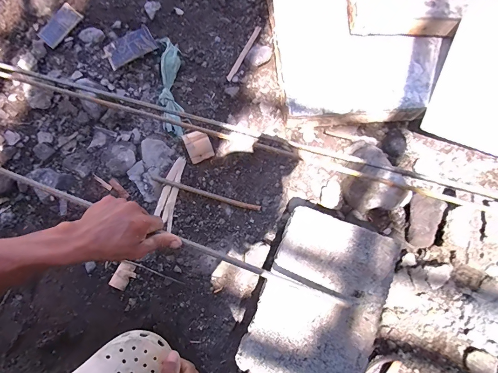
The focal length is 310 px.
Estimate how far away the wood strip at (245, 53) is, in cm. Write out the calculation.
Opposite edges: (260, 26), (227, 81)
True span ≈ 16.0 cm
Span in pixels = √((260 − 227)² + (81 − 26)²) = 64 px
Distance from the camera = focal length × true span / span in pixels = 310 × 16.0 / 64 = 77.5 cm
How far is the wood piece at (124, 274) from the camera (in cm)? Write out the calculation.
Opposite edges: (131, 262), (115, 289)
True span ≈ 6.5 cm
Span in pixels = √((131 − 115)² + (289 − 262)²) = 31 px
Distance from the camera = focal length × true span / span in pixels = 310 × 6.5 / 31 = 65.0 cm
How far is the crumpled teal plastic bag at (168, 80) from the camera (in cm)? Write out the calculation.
Opposite edges: (168, 38), (172, 134)
True span ≈ 22.8 cm
Span in pixels = √((172 − 168)² + (134 − 38)²) = 96 px
Distance from the camera = focal length × true span / span in pixels = 310 × 22.8 / 96 = 73.6 cm
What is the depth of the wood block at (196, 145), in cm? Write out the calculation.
Opposite edges: (192, 131), (204, 160)
True span ≈ 7.1 cm
Span in pixels = √((204 − 192)² + (160 − 131)²) = 31 px
Distance from the camera = focal length × true span / span in pixels = 310 × 7.1 / 31 = 71.0 cm
